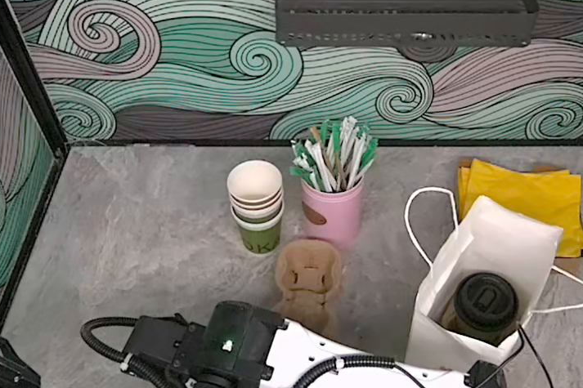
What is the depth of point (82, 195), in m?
1.148
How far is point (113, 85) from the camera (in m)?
1.164
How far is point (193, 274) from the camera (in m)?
1.038
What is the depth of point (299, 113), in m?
1.217
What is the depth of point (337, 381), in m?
0.505
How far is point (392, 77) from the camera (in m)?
1.164
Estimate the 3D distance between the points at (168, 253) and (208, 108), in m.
0.330
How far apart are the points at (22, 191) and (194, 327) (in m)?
0.728
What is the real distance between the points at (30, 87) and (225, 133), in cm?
38.0
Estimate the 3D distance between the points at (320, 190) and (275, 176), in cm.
7.7
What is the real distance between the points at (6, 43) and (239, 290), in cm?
60.6
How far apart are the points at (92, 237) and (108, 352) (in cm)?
57.3
